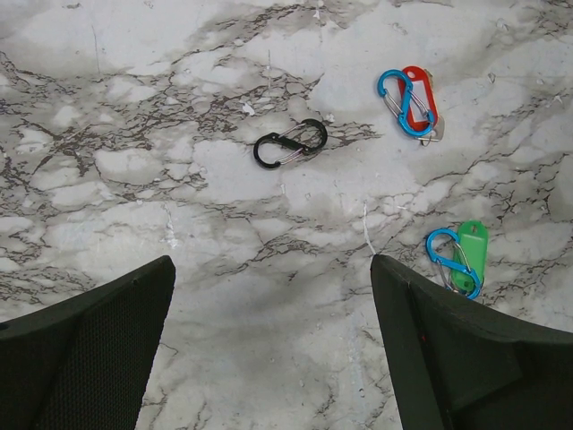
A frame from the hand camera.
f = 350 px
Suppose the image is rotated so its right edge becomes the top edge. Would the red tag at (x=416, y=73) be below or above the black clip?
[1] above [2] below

1

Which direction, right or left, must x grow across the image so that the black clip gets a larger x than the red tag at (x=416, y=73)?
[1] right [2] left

2

